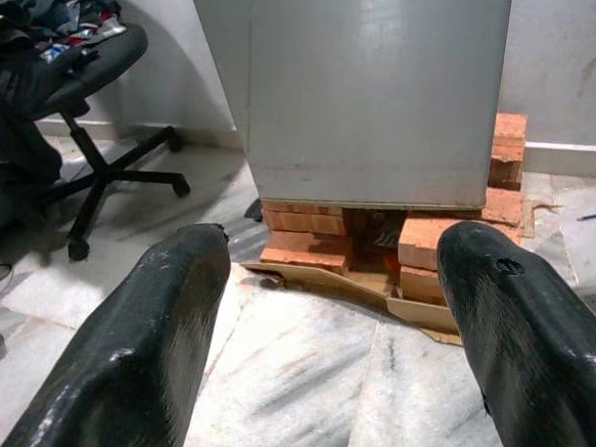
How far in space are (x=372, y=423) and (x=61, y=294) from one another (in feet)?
2.964

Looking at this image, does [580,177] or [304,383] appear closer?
[304,383]

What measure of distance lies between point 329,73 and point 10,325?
1.060 m

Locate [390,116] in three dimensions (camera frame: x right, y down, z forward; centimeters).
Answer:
(15.0, -17.5, 66.0)

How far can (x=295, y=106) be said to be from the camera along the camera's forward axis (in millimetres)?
699

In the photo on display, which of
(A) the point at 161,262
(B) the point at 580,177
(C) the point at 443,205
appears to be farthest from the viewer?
(B) the point at 580,177

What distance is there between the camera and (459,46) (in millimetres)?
558

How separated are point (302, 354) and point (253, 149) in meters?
0.427

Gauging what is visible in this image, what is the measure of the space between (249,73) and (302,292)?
502 mm

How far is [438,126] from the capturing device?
0.652 meters

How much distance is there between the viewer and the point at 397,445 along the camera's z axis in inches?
27.08

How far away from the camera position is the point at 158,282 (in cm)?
7.0

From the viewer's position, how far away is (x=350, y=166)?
0.754 metres

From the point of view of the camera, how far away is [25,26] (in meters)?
1.000

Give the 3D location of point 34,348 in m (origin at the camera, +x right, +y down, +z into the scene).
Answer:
(-0.650, 0.308, 1.030)

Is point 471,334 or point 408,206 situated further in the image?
point 408,206

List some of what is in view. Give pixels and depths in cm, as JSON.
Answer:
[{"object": "black office chair", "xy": [94, 78], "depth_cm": 103.6}]

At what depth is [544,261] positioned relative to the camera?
73 millimetres
